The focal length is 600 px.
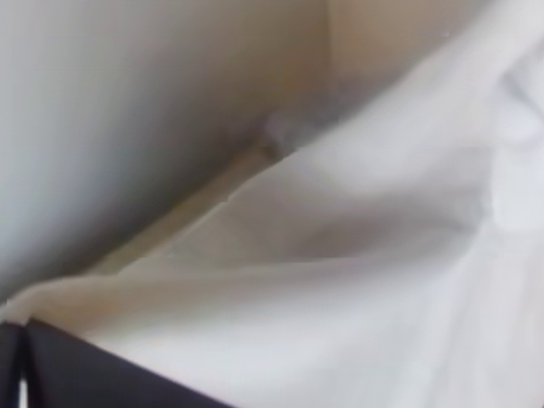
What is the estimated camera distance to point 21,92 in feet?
2.314

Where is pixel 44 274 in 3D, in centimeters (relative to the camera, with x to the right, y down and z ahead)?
(-33.1, 10.5, 82.6)

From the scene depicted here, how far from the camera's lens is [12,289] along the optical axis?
78.8 cm

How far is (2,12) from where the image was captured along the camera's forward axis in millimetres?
648

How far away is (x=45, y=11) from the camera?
2.296 feet

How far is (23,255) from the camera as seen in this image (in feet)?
2.574

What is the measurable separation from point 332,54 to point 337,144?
3.801 feet

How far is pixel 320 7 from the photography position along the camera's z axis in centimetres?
125.1

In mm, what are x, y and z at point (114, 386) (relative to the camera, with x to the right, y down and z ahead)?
(-17, 21, 64)

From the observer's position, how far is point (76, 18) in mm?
742

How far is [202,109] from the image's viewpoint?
1008 mm

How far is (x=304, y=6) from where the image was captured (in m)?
1.193

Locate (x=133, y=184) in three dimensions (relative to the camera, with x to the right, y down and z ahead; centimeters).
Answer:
(-21.8, -3.1, 92.2)

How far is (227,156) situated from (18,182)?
1.453ft
